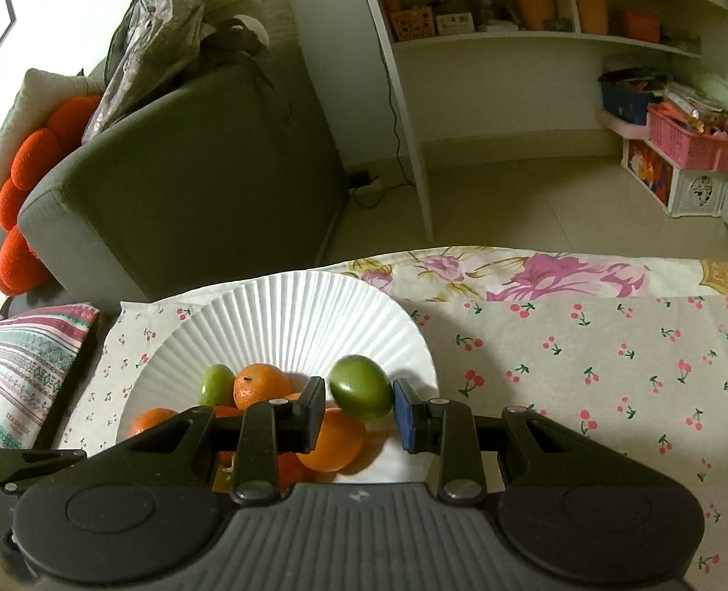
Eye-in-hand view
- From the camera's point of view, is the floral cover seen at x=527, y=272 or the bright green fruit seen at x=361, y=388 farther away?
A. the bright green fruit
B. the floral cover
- B
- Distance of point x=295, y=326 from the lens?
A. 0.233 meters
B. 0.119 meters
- A
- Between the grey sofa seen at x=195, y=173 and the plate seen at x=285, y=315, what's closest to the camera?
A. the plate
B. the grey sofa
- A
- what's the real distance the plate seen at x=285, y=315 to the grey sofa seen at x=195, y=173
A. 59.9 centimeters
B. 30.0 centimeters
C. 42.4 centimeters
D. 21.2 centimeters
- B
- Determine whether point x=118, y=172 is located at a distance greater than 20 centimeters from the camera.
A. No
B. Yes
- B
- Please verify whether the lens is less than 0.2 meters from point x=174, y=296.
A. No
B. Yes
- A
